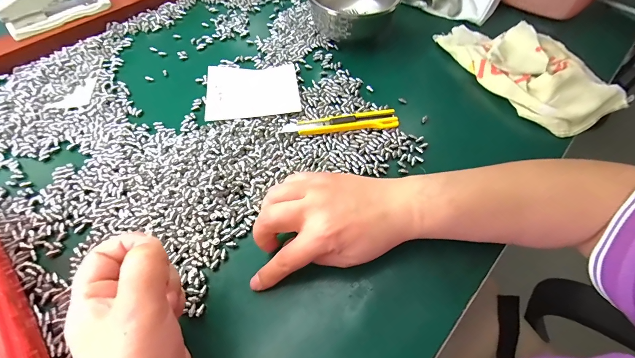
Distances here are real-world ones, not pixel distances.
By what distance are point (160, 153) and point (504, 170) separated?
13.33 inches

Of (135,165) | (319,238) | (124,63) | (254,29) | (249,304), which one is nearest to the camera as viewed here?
(319,238)

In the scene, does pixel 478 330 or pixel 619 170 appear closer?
pixel 619 170

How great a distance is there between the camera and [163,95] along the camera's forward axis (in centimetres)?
37.4

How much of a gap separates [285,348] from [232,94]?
28.0cm

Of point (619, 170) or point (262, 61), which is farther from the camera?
point (262, 61)

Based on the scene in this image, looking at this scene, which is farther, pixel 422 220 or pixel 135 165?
pixel 135 165

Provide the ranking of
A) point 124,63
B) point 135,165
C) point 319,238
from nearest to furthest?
point 319,238, point 135,165, point 124,63

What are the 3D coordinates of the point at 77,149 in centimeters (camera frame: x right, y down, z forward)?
(-26.4, -3.2, 32.6)

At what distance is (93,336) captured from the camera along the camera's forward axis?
15.5 centimetres

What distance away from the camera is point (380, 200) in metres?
0.23

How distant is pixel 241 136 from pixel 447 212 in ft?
0.71

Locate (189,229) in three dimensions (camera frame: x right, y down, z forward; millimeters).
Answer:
(-118, 46, 272)

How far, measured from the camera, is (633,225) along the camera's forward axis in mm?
220

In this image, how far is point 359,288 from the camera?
0.25m

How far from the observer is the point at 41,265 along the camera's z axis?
259 millimetres

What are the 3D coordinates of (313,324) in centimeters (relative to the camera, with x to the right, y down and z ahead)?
(-0.4, 11.6, 23.6)

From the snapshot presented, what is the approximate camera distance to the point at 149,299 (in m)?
0.16

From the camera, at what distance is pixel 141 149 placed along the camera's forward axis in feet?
1.06

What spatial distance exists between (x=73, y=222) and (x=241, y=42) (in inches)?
12.17

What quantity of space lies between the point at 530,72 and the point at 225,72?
38.0 cm

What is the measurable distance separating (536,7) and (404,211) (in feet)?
1.51

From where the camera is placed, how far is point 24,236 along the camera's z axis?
270 mm
